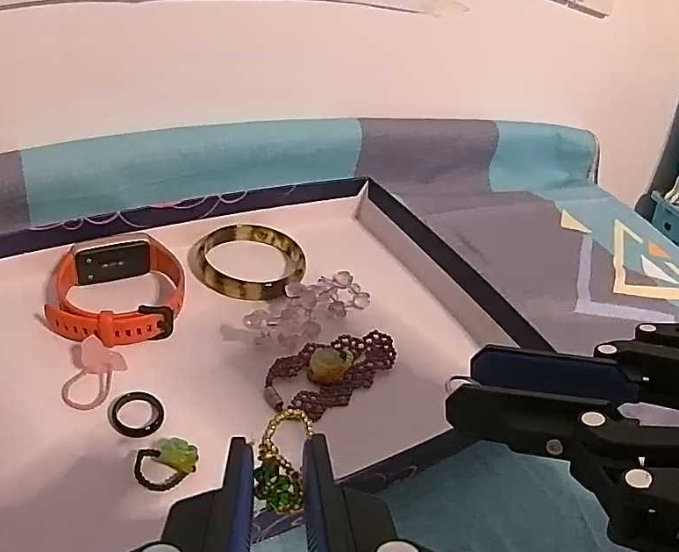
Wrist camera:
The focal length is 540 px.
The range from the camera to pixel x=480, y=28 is 449 mm.
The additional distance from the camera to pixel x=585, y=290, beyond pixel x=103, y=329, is 144 mm.
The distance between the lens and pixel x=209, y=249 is 311 mm.
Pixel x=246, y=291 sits 281 mm from the camera.
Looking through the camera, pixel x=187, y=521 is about 88 mm away.
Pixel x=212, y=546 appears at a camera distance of 81 mm.
